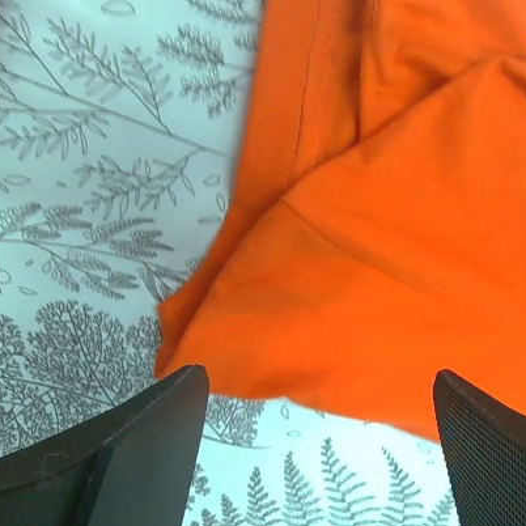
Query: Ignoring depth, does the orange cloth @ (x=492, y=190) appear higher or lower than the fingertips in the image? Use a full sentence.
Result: In the image, the orange cloth @ (x=492, y=190) appears higher than the fingertips.
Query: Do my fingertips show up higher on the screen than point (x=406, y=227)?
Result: No.
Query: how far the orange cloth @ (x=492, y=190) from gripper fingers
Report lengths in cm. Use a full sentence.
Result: Measured at the fingertips, my distance to the orange cloth @ (x=492, y=190) is 12.5 cm.
